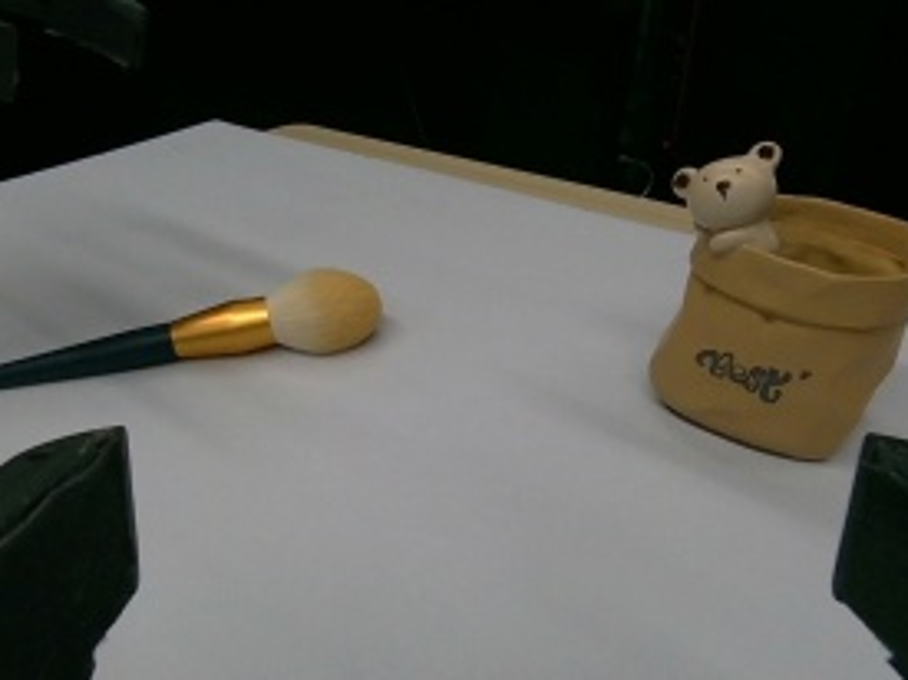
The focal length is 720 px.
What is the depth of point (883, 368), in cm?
24.7
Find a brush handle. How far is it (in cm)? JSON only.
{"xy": [127, 351], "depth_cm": 32.6}
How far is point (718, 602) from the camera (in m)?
0.21
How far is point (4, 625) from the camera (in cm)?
6.2
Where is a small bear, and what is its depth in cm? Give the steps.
Position in the image: (724, 189)
Edge pixels: (725, 158), (731, 247)
Size in pixels = √((731 - 725)² + (247 - 158)²) = 89 px
True size ≈ 2.9 cm
Depth = focal length × true size / size in pixels = 720 × 2.9 / 89 = 23.5 cm
